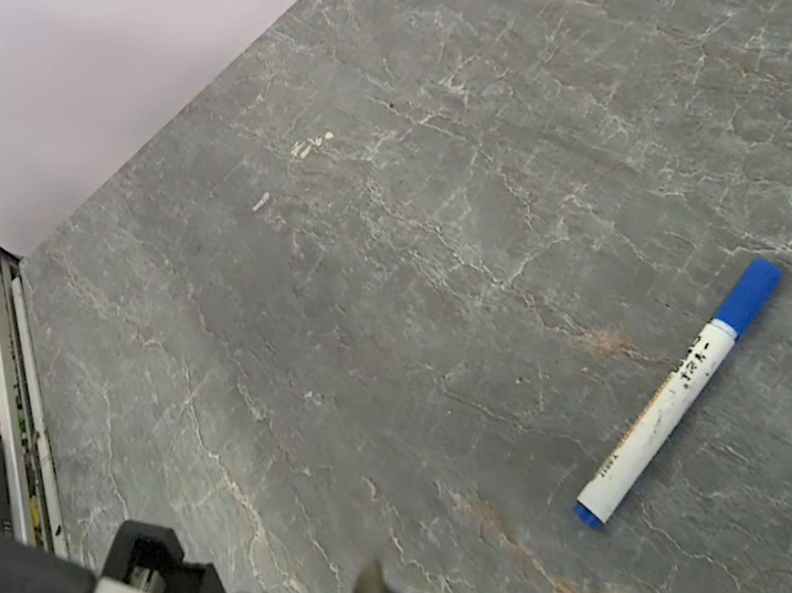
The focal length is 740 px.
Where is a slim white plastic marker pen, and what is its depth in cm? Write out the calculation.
Pixel: (643, 441)
Edge pixels: (583, 520), (773, 265)
Span in pixels = √((773 - 583)² + (520 - 265)²) = 318 px
True span ≈ 13.9 cm
Distance from the camera = focal length × true span / span in pixels = 740 × 13.9 / 318 = 32.3 cm
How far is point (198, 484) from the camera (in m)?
0.464
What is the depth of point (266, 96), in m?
0.623
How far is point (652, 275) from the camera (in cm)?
37.9
